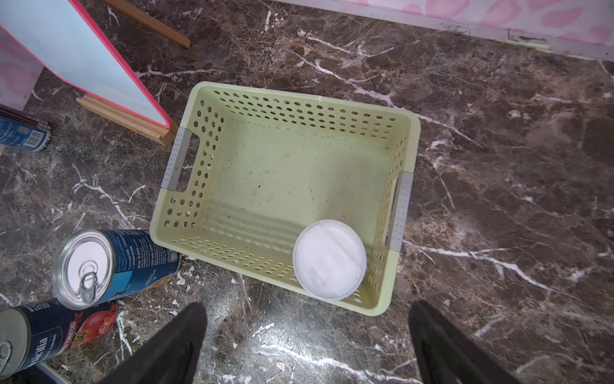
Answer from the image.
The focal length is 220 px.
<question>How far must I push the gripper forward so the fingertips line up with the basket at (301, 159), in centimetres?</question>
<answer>26.2</answer>
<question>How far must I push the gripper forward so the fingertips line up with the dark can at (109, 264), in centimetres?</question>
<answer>12.3</answer>
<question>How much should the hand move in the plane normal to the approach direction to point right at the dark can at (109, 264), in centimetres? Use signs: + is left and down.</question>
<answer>22.8, 9.3</answer>
